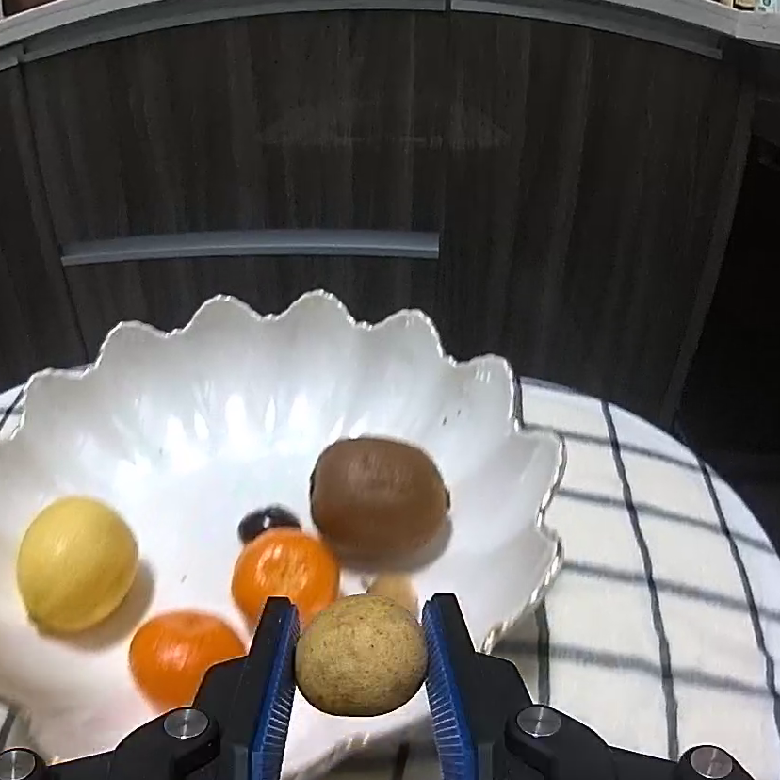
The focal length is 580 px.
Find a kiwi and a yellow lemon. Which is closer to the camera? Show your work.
Kiwi: at (376, 500), depth ≈ 25.0 cm
Yellow lemon: at (77, 563), depth ≈ 22.3 cm
Compare the depths: 22.3 < 25.0
Answer: yellow lemon
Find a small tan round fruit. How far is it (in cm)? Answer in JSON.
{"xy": [362, 658], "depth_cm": 10.4}
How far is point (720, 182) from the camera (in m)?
0.611
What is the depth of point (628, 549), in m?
0.285
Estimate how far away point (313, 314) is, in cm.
34.4
